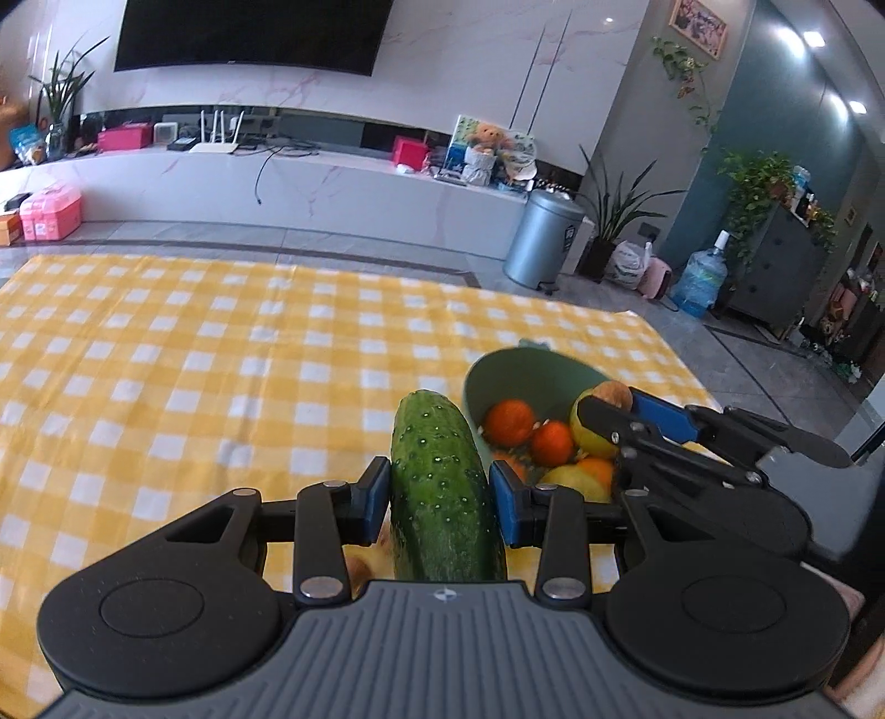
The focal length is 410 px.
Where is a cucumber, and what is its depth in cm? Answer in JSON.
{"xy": [443, 520], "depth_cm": 11.3}
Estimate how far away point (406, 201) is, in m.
1.654
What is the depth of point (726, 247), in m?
2.215
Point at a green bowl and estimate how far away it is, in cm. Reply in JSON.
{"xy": [536, 375], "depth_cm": 40.9}
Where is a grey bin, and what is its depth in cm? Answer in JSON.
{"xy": [551, 220], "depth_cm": 159.4}
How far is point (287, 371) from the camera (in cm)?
39.7
